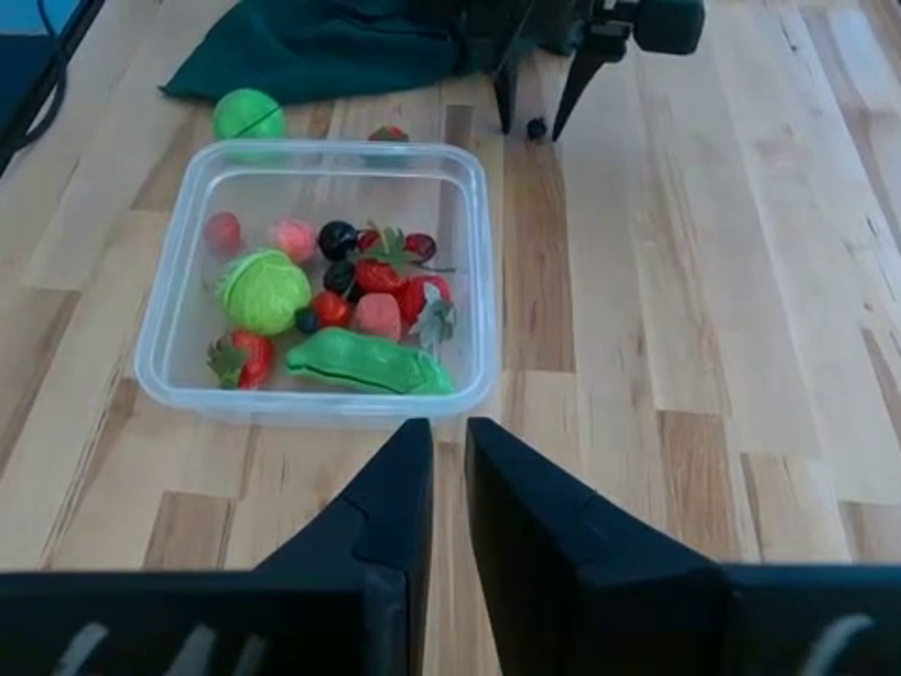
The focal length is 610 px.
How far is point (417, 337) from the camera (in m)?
0.350
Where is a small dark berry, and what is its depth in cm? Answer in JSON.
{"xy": [534, 128], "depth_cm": 45.4}
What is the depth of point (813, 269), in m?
0.395
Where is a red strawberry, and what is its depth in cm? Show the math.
Location: (243, 350)
Opposite edges: (209, 359), (273, 359)
Apparent size = 273 − 209 = 64 px
Actual size ≈ 3.6 cm
Depth = focal length × actual size ÷ apparent size = 610 × 3.6 ÷ 64 = 34.3 cm
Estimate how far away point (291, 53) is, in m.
0.489
